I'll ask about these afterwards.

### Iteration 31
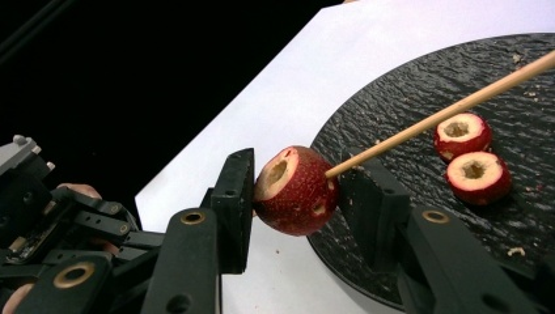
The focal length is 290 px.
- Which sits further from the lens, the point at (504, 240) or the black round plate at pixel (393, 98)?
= black round plate at pixel (393, 98)

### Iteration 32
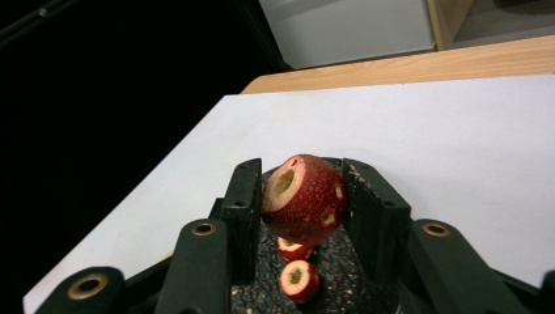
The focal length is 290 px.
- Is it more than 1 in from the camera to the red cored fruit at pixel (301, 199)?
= Yes.
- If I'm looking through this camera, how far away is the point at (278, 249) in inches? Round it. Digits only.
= 9
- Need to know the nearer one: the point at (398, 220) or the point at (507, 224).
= point at (398, 220)
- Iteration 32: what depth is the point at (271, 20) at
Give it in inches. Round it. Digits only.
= 59
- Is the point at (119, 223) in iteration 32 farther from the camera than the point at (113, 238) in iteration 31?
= Yes.
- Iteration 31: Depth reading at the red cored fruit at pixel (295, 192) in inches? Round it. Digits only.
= 4
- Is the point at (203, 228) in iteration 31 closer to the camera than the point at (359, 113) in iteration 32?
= Yes.
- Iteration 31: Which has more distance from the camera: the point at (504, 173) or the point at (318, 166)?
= point at (504, 173)
